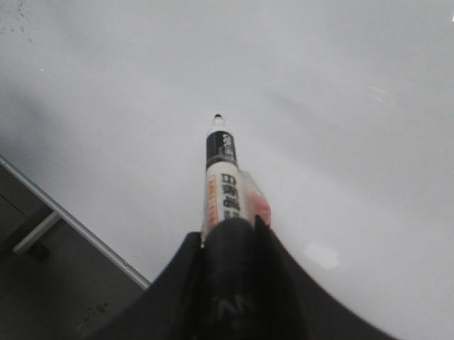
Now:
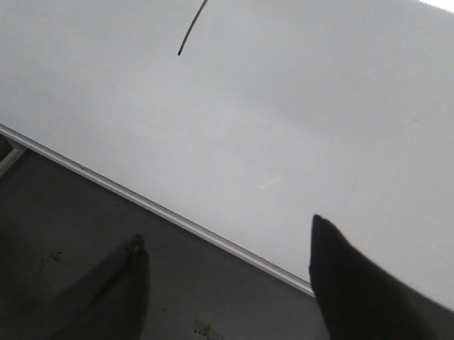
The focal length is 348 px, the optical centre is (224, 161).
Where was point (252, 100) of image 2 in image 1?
[340, 244]
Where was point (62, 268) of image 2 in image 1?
[105, 321]
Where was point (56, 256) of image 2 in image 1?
[102, 306]
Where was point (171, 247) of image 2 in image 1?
hidden
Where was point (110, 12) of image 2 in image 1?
[174, 112]
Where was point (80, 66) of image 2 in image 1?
[136, 161]
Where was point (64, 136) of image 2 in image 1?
[112, 227]
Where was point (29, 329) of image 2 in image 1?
on the gripper
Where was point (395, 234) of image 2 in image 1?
out of view
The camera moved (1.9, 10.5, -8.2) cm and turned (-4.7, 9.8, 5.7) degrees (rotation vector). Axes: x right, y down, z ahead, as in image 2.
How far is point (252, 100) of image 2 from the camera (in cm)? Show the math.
In image 1: (340, 244)
Lens distortion: small
Corrected for the turn = (340, 244) rotated by (4.7, -9.8, -5.7) degrees = (281, 203)
Disparity in y = 203 − 100 = 103 px
Pixels from centre = 203 − 161 = 42 px
Depth = (focal length × move down − pixels from centre × move ahead) / disparity = (348 × 10.5 − 42 × (-8.2)) / 103 = (3654 − (-344.4)) / 103 = 3998.4 / 103 = 38.8 cm
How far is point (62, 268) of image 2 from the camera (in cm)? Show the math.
In image 1: (105, 321)
Lens distortion: small
Corrected for the turn = (105, 321) rotated by (4.7, -9.8, -5.7) degrees = (56, 312)
Disparity in y = 312 − 268 = 44 px
Pixels from centre = 312 − 161 = 151 px
Depth = (focal length × move down − pixels from centre × move ahead) / disparity = (348 × 10.5 − 151 × (-8.2)) / 44 = (3654 − (-1238.2)) / 44 = 4892.2 / 44 = 111.2 cm
